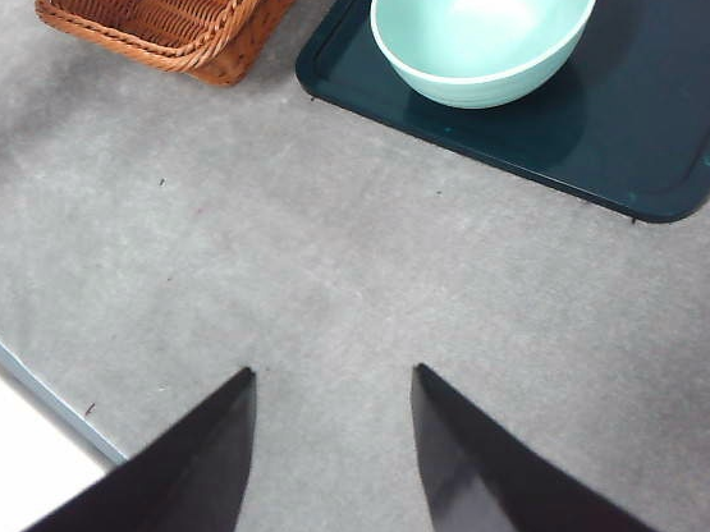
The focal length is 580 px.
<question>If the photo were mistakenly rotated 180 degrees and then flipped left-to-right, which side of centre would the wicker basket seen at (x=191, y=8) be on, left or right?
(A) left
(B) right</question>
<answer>A</answer>
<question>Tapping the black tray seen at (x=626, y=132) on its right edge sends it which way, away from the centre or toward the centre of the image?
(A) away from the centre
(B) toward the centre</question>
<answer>B</answer>
